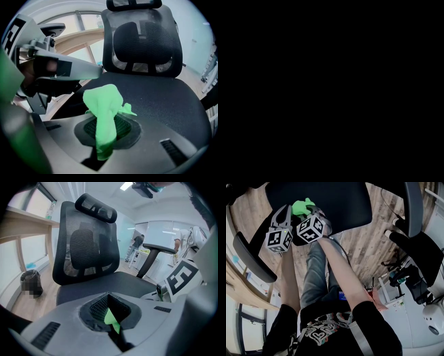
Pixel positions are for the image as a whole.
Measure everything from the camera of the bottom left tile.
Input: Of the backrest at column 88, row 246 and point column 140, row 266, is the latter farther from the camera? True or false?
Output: true
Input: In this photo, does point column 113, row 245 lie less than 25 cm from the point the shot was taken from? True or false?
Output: false
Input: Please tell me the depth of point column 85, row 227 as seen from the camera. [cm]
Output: 25.3 cm
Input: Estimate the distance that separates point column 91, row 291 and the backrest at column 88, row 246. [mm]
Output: 242 mm
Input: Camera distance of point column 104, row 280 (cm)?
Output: 32.1 cm
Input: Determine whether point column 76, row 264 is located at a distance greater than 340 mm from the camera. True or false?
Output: false
